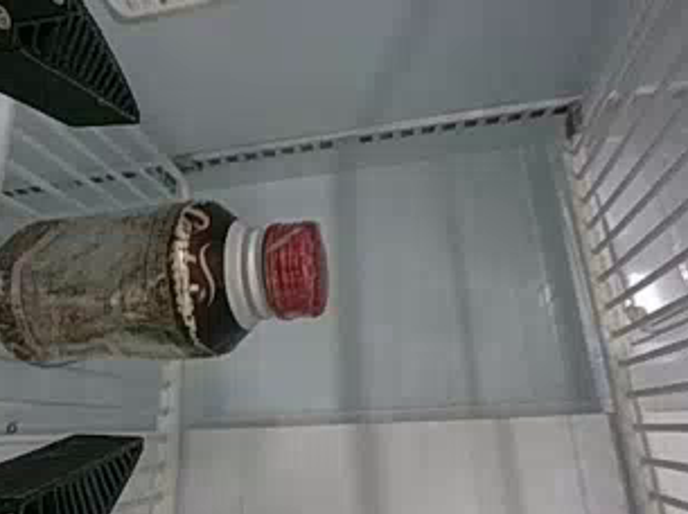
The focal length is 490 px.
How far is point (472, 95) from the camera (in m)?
0.302
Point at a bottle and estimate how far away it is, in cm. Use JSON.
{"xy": [147, 287], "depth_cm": 17.2}
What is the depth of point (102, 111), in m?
0.152
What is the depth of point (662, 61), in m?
0.203
